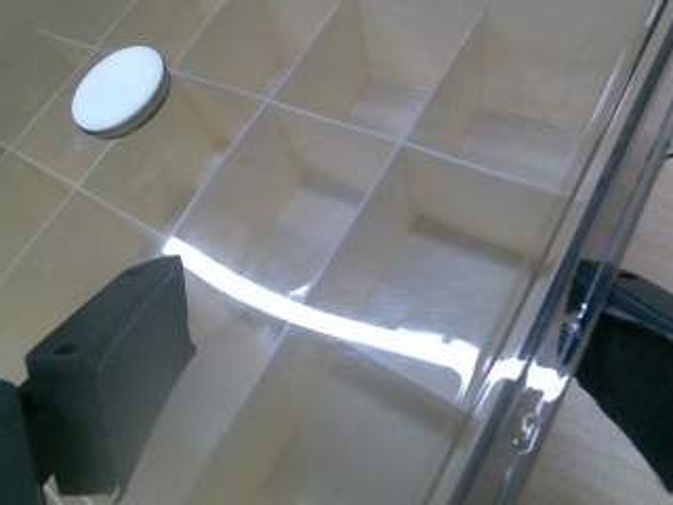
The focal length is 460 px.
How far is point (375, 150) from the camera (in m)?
0.158
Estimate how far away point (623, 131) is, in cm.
9.0
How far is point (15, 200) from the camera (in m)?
0.214
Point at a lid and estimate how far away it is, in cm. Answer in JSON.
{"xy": [360, 158], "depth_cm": 16.9}
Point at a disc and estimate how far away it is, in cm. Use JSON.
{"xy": [118, 89], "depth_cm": 14.5}
